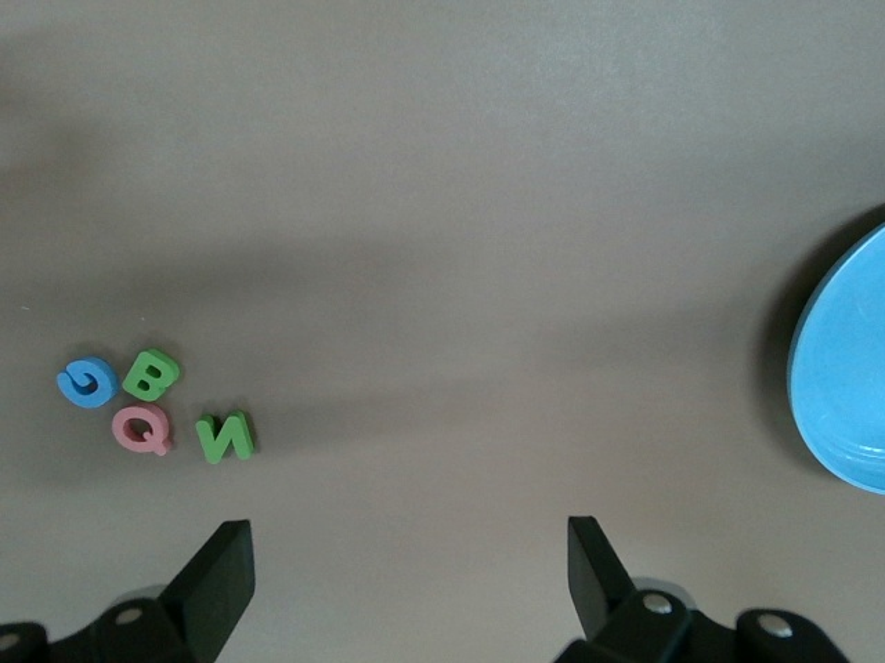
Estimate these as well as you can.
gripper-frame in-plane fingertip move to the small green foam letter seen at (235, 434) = Left 12.2 centimeters and down 2.5 centimeters.
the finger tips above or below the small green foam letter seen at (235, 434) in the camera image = Below.
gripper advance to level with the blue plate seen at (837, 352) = 17.4 centimeters.
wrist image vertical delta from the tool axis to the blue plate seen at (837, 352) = Up 2.7 centimeters.
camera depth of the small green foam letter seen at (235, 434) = 34.1 centimeters.
